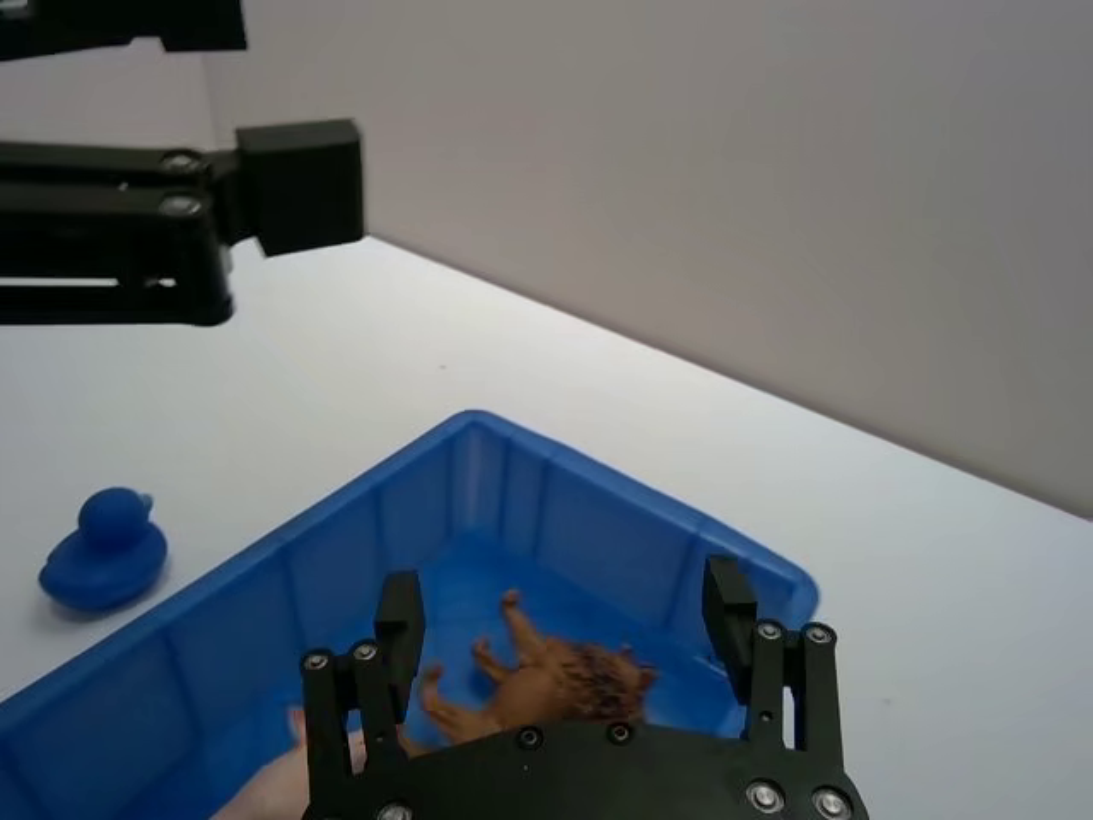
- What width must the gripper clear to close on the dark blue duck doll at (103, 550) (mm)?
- 41 millimetres
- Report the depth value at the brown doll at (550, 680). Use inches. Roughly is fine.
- 10 inches
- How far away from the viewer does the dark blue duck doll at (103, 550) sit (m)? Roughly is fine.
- 0.30 metres
